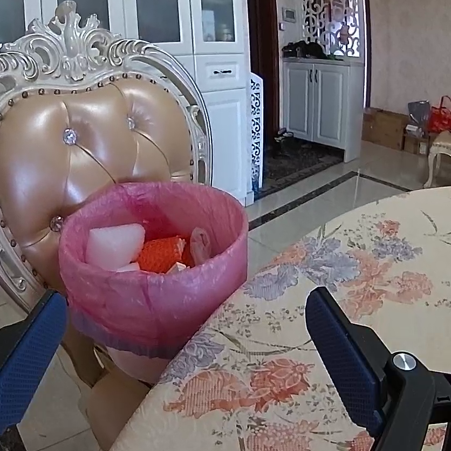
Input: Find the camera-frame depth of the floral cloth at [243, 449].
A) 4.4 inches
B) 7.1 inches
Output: B) 7.1 inches
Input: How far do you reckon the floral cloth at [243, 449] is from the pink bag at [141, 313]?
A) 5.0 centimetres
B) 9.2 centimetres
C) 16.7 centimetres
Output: C) 16.7 centimetres
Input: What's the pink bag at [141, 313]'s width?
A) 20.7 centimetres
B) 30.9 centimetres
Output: A) 20.7 centimetres
